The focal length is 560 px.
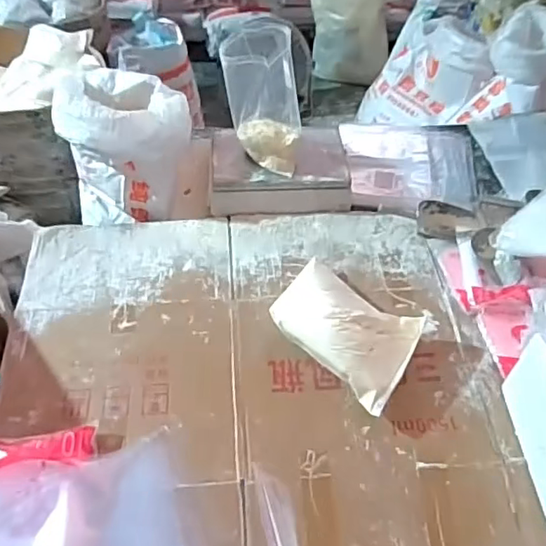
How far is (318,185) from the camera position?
1286mm

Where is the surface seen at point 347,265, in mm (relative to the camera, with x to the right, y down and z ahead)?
(165, -16, 1234)

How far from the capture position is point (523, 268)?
1153 millimetres

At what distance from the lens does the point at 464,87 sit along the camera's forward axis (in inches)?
75.48

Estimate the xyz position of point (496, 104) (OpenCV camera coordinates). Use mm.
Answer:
(729, -548, 1819)

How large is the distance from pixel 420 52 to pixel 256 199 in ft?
3.60

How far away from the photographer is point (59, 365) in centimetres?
106.8

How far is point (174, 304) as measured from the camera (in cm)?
116.8

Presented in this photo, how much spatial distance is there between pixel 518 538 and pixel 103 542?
658 mm

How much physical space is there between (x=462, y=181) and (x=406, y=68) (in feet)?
2.74

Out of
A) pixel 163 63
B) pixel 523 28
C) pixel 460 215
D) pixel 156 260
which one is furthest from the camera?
pixel 163 63

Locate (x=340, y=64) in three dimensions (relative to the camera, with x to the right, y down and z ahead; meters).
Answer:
(0.322, -1.001, 2.682)

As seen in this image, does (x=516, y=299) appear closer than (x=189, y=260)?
Yes

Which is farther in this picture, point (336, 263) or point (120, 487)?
point (336, 263)

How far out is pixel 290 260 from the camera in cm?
125.1

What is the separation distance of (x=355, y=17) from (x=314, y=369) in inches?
78.66

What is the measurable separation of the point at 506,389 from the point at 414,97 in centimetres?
134.0

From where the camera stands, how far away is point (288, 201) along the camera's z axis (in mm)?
1301

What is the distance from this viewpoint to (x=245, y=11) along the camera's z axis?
2631 millimetres

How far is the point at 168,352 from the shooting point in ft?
3.59

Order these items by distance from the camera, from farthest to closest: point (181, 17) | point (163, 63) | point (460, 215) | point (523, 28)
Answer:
point (181, 17)
point (163, 63)
point (523, 28)
point (460, 215)

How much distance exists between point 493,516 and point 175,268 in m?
0.77

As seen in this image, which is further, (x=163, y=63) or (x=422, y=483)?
(x=163, y=63)
